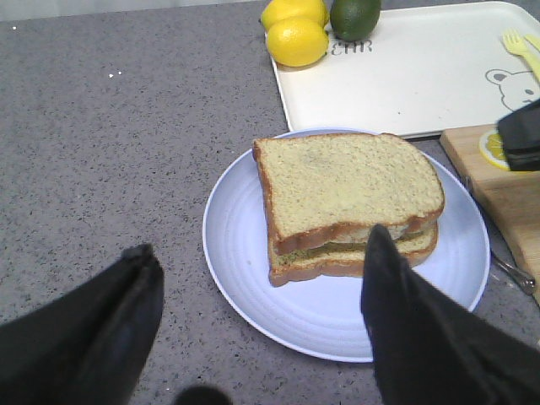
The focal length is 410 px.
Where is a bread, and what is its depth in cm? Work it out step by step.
Location: (332, 185)
Edge pixels: (264, 197), (437, 174)
Size in the image = sqrt((437 - 264)**2 + (197 - 174)**2) = 175 px
Physical size ~ 14.4 cm
Depth = focal length * physical size / size in the image = 410 * 14.4 / 175 = 33.7 cm
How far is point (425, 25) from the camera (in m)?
0.595
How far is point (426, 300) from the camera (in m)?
0.083
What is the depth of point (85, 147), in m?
0.444
